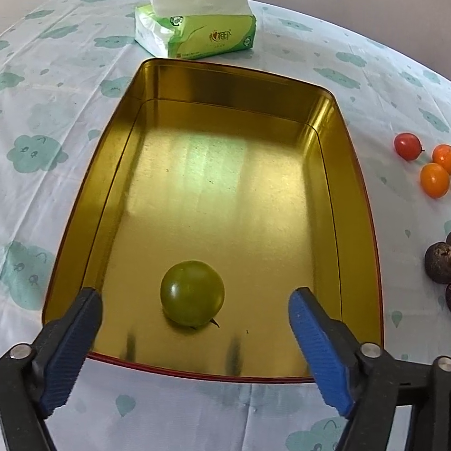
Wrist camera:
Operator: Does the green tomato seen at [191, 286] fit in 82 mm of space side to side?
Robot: Yep
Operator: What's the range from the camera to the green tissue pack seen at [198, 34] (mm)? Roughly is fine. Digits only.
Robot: 291
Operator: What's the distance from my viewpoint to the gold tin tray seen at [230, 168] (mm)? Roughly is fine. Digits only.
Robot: 235
